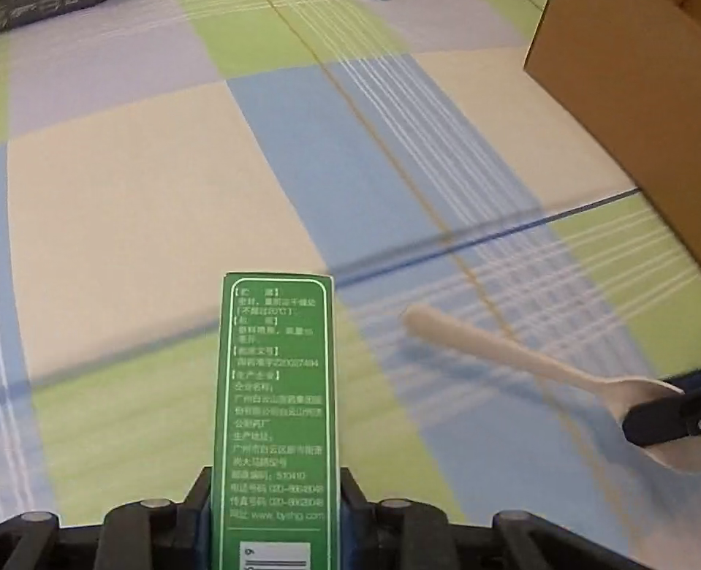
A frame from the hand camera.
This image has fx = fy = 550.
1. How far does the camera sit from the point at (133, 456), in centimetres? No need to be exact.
19 centimetres
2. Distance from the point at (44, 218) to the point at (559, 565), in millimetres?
271 millimetres
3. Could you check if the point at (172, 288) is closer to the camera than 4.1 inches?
no
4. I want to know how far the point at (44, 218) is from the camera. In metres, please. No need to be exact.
0.25 metres
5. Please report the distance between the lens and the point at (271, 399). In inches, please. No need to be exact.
5 inches
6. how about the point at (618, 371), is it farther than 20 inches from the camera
no
